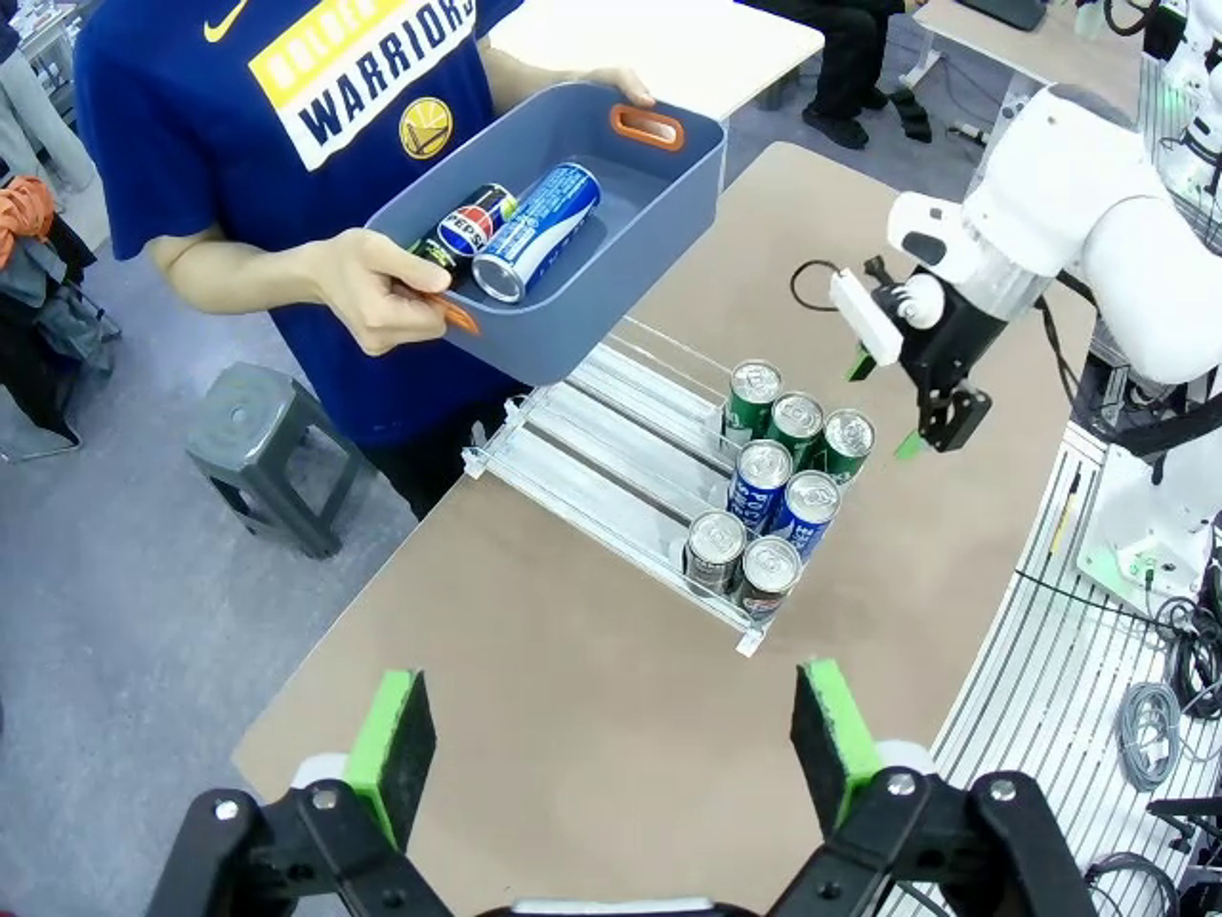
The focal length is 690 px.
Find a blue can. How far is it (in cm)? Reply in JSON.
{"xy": [808, 511], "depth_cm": 59.0}
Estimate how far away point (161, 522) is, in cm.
172.1
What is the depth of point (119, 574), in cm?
164.3
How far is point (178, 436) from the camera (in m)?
1.855
